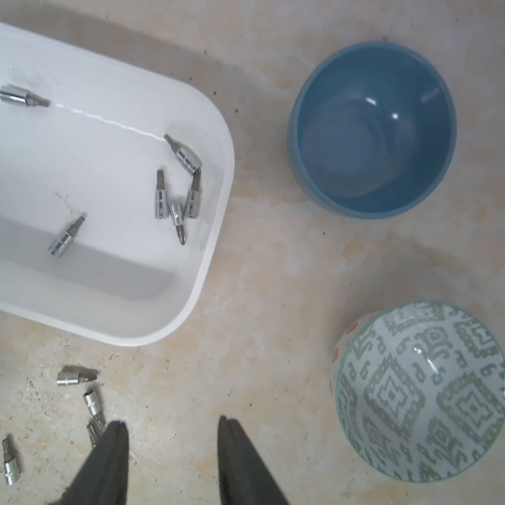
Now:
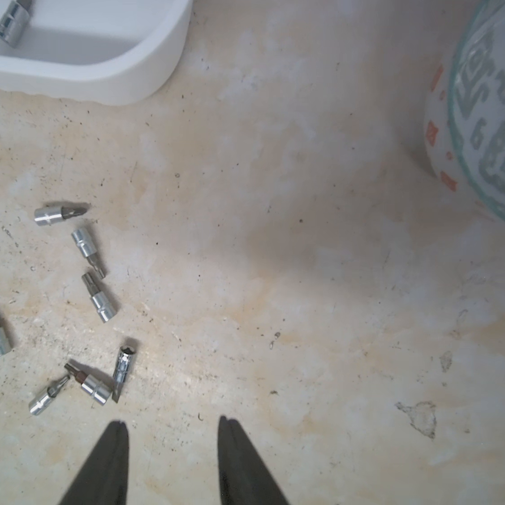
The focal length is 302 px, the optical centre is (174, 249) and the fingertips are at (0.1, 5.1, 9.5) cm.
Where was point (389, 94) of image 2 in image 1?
[314, 329]
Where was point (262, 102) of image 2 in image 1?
[231, 321]
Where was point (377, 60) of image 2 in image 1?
[308, 306]
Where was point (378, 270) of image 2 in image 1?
[299, 445]
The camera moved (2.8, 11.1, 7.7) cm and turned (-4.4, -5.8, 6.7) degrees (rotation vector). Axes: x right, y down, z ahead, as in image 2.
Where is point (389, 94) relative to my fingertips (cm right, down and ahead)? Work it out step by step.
Same point in image 1: (314, 329)
Lens distortion: small, but non-square pixels can throw off triangulation
Depth ≈ 17.2 cm
Right of the camera ≈ 12.3 cm
Down from the camera ≈ -8.3 cm
Offset = (right, down, depth) - fingertips = (12.3, -8.3, 17.2) - (0.1, 5.1, 9.5) = (12.2, -13.4, 7.7) cm
Between the fingers? no
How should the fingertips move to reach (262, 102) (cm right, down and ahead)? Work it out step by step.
Same point in image 1: (231, 321)
Lens distortion: small, but non-square pixels can throw off triangulation
Depth ≈ 18.0 cm
Right of the camera ≈ 5.3 cm
Down from the camera ≈ -8.2 cm
Offset = (right, down, depth) - fingertips = (5.3, -8.2, 18.0) - (0.1, 5.1, 9.5) = (5.2, -13.3, 8.5) cm
Between the fingers? no
